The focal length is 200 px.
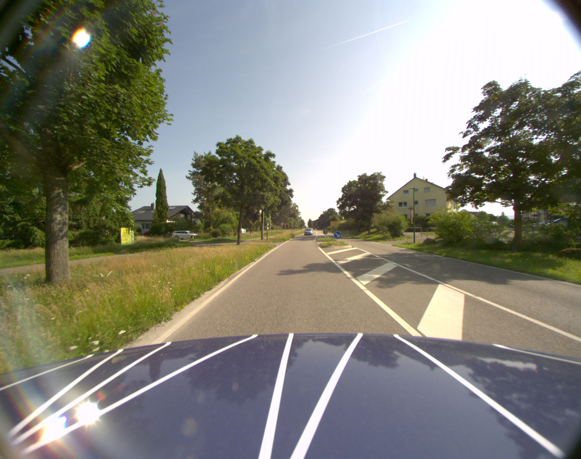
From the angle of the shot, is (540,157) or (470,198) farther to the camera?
(470,198)

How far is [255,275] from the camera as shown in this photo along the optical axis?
7.61 m

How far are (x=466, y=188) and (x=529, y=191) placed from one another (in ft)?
8.26

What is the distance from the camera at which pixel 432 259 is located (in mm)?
10590

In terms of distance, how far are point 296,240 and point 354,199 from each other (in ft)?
43.8

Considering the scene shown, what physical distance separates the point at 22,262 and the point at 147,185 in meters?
9.85

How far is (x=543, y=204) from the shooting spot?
30.3 feet

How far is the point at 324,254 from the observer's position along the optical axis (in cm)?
1275

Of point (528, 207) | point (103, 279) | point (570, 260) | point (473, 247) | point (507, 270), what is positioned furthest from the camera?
point (473, 247)

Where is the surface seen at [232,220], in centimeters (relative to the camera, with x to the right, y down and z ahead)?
(-1028, -194, 3556)

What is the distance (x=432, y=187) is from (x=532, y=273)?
39998 millimetres

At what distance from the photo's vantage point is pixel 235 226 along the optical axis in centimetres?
4080

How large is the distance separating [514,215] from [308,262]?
10.7m

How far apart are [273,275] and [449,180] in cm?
1157

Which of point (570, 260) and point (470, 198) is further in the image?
point (470, 198)

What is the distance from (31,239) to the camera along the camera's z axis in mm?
12161

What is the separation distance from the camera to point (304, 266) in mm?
8966

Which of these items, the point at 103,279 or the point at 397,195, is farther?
the point at 397,195

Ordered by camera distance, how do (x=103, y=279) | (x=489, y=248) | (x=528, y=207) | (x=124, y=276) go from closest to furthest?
1. (x=103, y=279)
2. (x=124, y=276)
3. (x=528, y=207)
4. (x=489, y=248)

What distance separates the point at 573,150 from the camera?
8341 mm

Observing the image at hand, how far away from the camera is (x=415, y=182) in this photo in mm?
42286

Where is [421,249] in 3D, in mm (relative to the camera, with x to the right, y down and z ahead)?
(9093, 1223, 14306)

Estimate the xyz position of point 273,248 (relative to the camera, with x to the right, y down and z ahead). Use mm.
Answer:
(-1520, 1395, 17466)
